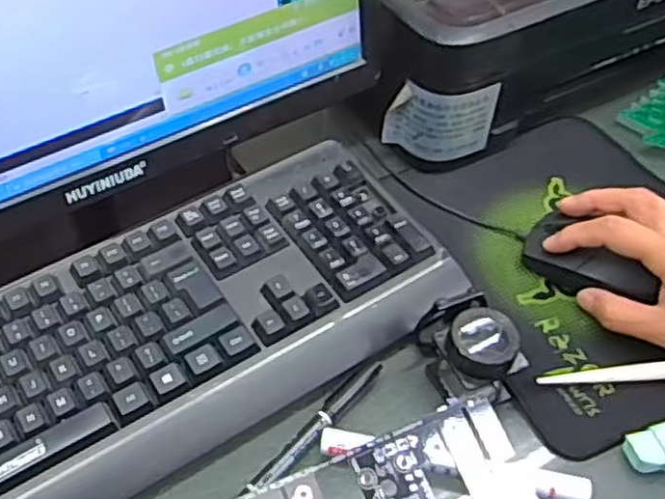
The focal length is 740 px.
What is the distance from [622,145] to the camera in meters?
0.61

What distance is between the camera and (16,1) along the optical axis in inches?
15.23

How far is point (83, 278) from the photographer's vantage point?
457mm

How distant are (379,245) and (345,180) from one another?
2.40 inches

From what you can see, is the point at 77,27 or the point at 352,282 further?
the point at 352,282

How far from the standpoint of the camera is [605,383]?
0.47 m

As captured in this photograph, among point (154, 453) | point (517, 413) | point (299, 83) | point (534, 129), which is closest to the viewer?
point (154, 453)

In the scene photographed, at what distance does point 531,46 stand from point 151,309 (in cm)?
31.6

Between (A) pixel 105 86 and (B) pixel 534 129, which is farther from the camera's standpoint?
(B) pixel 534 129

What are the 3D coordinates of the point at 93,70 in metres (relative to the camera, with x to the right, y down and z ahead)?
(-0.144, -0.107, 0.431)

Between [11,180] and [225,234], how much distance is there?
0.14 m

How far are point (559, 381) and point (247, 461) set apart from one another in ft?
0.63

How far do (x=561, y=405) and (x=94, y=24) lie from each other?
35.3 cm

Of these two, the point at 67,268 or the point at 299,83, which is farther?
the point at 299,83

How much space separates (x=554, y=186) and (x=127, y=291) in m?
0.33

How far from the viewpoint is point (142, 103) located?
45.9 cm

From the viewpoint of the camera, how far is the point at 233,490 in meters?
0.41

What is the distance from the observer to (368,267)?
0.48 m

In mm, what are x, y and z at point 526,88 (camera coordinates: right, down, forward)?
(141, -119, 577)

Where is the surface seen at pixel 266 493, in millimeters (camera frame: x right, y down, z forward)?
(-31, 111, 333)

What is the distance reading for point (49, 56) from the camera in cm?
41.3

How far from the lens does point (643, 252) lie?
46.6 centimetres

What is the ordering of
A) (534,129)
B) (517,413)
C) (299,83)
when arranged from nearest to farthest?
(517,413) < (299,83) < (534,129)
